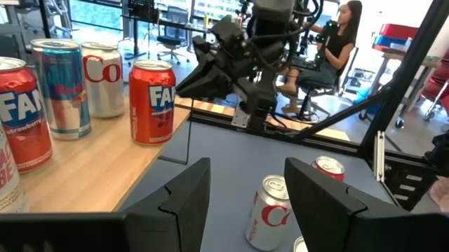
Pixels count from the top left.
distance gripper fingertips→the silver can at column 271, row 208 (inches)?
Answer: 10.5 in
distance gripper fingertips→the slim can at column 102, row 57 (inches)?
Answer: 13.7 in
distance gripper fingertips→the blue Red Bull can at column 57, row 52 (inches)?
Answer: 11.8 in
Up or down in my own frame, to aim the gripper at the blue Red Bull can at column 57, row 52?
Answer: up
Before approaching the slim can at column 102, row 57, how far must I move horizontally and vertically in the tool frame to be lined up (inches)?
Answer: left: 8.2 in, up: 1.5 in
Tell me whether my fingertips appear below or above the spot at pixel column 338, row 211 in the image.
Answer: above
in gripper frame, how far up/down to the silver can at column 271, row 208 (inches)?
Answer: down: 7.1 in
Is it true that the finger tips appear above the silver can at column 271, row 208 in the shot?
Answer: yes
